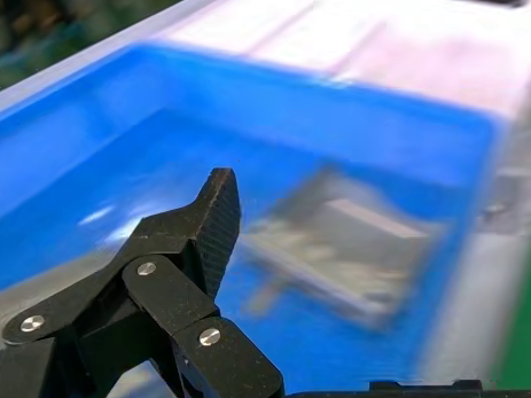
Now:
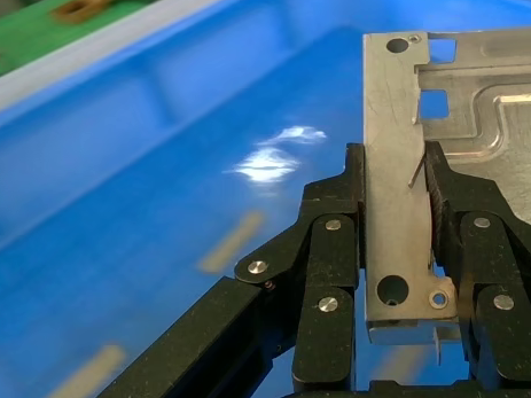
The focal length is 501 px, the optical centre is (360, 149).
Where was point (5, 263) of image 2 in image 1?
out of view
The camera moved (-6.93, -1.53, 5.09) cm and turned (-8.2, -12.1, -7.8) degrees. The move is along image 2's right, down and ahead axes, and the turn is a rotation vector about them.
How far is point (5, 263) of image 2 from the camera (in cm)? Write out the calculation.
Same point in image 1: out of view, so can't triangulate
Estimated depth ≈ 30.5 cm
